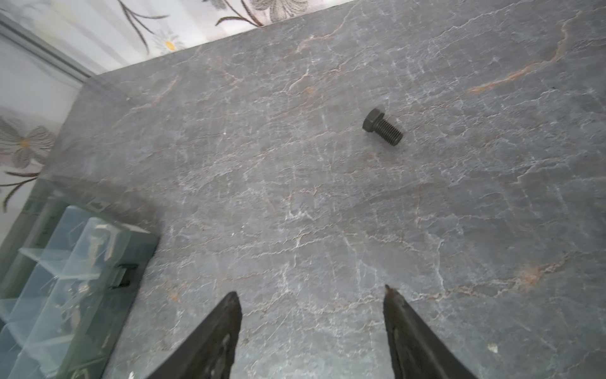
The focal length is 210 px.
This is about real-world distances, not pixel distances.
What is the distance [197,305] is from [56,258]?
0.228 meters

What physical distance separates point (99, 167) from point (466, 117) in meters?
0.597

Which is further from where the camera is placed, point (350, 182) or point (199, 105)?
point (199, 105)

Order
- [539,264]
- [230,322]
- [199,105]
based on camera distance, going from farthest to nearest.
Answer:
[199,105]
[539,264]
[230,322]

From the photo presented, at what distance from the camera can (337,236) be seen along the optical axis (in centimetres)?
22.3

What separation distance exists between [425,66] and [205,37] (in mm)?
437

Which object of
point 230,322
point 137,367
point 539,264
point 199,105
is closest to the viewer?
point 230,322

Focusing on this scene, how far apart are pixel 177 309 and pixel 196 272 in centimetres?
4.5

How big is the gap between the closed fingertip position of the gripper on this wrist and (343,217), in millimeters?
139

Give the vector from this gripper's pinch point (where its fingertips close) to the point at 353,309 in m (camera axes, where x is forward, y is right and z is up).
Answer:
(0.104, 0.041, -0.060)

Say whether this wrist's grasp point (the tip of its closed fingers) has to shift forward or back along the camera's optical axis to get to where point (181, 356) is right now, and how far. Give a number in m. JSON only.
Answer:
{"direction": "back", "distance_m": 0.034}

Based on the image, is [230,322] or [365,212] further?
[365,212]

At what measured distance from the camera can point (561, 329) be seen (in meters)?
0.152

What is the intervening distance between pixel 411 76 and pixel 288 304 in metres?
0.274

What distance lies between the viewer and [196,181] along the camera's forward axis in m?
0.314

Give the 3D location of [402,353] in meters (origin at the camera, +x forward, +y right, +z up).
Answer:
(0.078, 0.033, -0.059)

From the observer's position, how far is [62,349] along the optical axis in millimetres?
260

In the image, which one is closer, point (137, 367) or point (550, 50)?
point (550, 50)

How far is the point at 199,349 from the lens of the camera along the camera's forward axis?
63 mm

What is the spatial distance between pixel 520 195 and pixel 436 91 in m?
0.124

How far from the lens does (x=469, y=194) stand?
19.6 cm

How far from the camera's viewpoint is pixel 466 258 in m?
0.183

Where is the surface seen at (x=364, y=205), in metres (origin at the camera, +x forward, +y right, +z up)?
(0.224, 0.056, -0.023)

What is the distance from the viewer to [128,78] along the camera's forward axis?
483 millimetres

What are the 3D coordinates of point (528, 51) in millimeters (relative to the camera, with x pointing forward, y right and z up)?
(217, 221, 124)

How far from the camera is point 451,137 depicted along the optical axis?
216 mm

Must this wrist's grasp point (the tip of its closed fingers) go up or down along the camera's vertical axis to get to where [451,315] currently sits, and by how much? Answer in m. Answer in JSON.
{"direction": "down", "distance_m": 0.052}
